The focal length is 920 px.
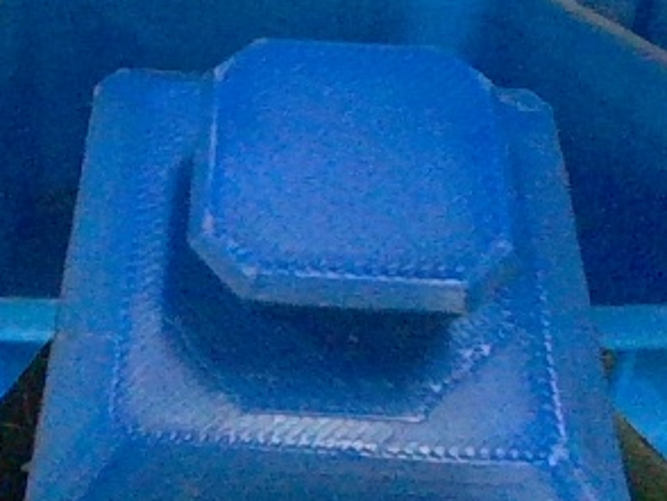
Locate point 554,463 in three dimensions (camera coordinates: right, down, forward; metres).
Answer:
(0.014, 0.014, 0.064)

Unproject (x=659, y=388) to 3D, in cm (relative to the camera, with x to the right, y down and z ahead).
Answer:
(7.6, 3.2, 23.0)

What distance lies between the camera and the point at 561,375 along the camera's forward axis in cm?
6.7

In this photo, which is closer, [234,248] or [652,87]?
[234,248]

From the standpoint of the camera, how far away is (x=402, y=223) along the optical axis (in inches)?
2.49

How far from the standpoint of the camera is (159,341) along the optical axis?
0.064 metres

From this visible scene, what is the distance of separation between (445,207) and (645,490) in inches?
1.03

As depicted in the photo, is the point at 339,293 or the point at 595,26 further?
the point at 595,26

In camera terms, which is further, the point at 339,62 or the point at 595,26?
the point at 595,26

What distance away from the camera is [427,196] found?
0.213 ft

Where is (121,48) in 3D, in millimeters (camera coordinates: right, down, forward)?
(-138, -132, 580)

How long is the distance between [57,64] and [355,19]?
0.199m

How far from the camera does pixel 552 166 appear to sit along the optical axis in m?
0.079

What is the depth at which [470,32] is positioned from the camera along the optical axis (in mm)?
619

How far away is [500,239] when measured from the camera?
0.064 metres

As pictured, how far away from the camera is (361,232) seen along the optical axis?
0.204 ft

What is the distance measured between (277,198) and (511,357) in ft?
0.065

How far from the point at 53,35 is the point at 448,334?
54.7 centimetres

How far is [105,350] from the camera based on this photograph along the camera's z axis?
0.207 feet
